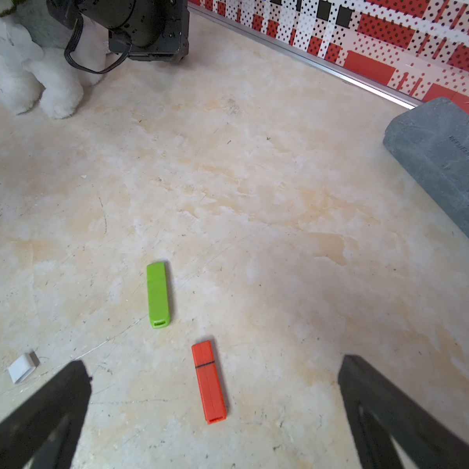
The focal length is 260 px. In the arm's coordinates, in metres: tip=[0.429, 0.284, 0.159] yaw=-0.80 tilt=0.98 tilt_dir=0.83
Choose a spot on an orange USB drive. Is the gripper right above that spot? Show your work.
Orange USB drive: at (213, 403)
Where the gripper would land: (229, 387)
Gap right in the picture ~ -0.013 m
Gap up in the picture ~ -0.010 m
Picture right, in the arm's axes = (cos(yaw), sin(yaw)) = (cos(-0.80), sin(-0.80)) = (0.697, -0.717)
Picture up, in the arm's axes = (-sin(yaw), cos(yaw)) = (0.717, 0.697)
Move = gap right * picture right + gap up * picture up = -0.013 * (0.697, -0.717) + (-0.010) * (0.717, 0.697) = (-0.016, 0.002) m
Target = tip + move = (0.429, 0.284) + (-0.016, 0.002) = (0.413, 0.286) m
Length of the move = sqrt((-0.016)**2 + 0.002**2) = 0.016 m
Lined up (within 0.02 m)? 0.016 < 0.02, so yes
